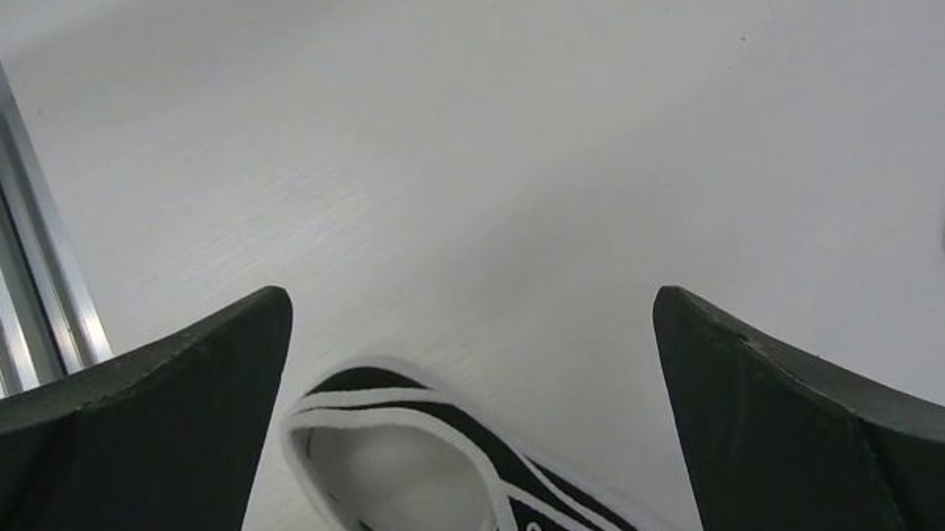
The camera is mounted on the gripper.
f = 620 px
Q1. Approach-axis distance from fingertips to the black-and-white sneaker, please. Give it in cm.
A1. 0.6

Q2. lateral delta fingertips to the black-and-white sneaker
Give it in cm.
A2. 1.7 to the left

